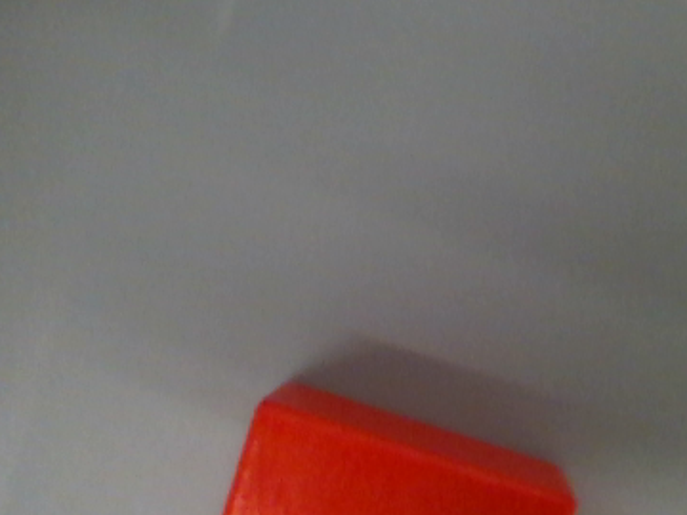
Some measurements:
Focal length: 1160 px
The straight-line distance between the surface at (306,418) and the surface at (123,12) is 0.067 m.
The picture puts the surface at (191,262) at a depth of 0.176 m.
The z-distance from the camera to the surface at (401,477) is 0.154 m.
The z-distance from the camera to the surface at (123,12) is 0.175 m.
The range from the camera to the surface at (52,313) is 0.178 m.
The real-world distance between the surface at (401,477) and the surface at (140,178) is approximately 0.060 m.
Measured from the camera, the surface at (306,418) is 0.156 m away.
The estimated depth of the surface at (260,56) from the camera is 0.173 m.
